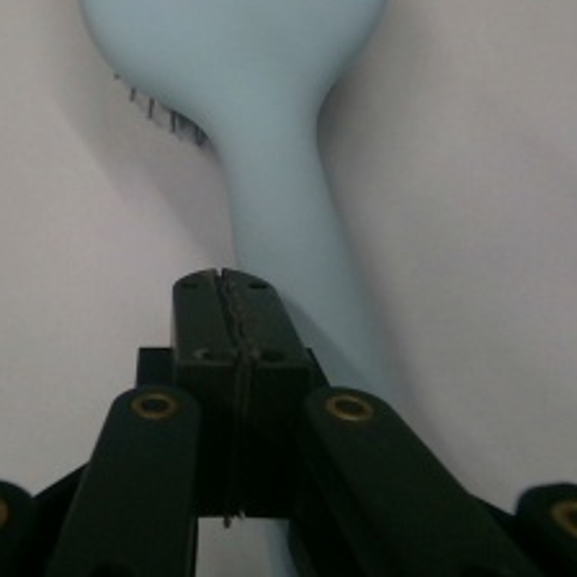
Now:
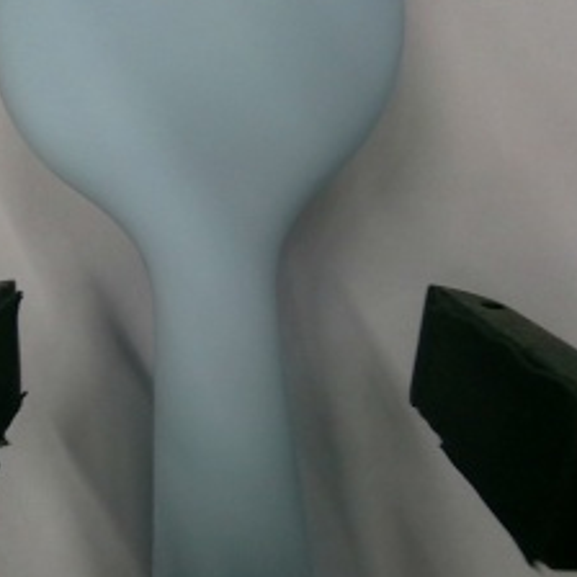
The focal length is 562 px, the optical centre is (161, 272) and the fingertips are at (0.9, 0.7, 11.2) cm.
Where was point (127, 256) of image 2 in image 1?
[193, 172]
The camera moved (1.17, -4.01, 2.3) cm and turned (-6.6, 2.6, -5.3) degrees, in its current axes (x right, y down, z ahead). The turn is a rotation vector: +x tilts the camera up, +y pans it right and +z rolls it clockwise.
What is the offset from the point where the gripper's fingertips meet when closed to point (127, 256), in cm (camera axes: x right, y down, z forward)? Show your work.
In image 1: (193, 172)
Lens distortion: small
Without the rotation = (193, 172) rotated by (6.6, -2.6, 5.3) degrees = (180, 106)
Shift in y = 106 - 256 = -150 px
Pixels from centre = 106 - 272 = -166 px
Depth = (focal length * move down - pixels from centre * move ahead) / shift = (562 * (-4.01) - (-166) * 2.3) / (-150) = (-2253.62 - (-381.8)) / (-150) = -1871.82 / (-150) = 12.5 cm
Right of the camera = (x - centre x) * depth / focal length = (127 - 161) * 12.5 / 562 = -0.8 cm
Down from the camera = (y - centre y) * depth / focal length = (256 - 272) * 12.5 / 562 = -0.4 cm
From the fingertips = (right, down, depth) - fingertips = (-0.8, -0.4, 12.5) - (0.9, 0.7, 11.2) = (-1.7, -1.1, 1.3) cm
If I closed now, would that point be between the fingertips? no
